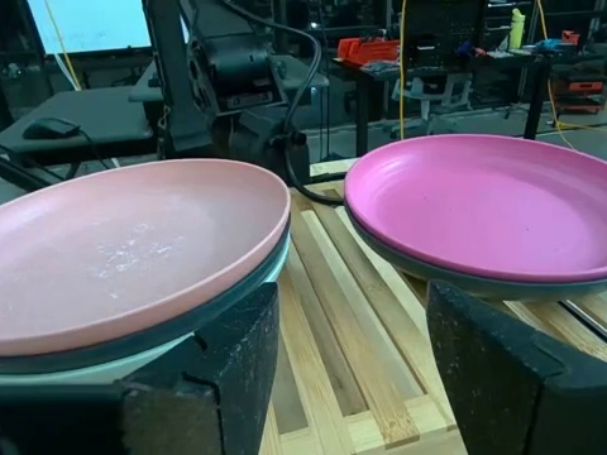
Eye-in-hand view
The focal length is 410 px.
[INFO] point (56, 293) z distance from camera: 22.0 centimetres.
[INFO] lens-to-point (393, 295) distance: 23.8 centimetres.
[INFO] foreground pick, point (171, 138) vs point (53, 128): Point (171, 138).
